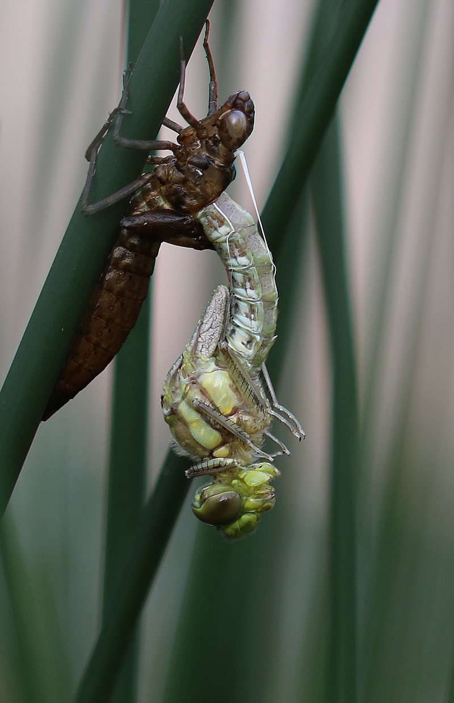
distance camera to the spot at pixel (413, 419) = 5 inches
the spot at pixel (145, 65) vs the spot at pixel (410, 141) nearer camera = the spot at pixel (145, 65)
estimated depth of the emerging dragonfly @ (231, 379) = 4 inches
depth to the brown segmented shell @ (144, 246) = 4 inches
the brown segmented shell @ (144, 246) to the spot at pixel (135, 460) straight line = 1 inch
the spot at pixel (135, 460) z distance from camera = 4 inches
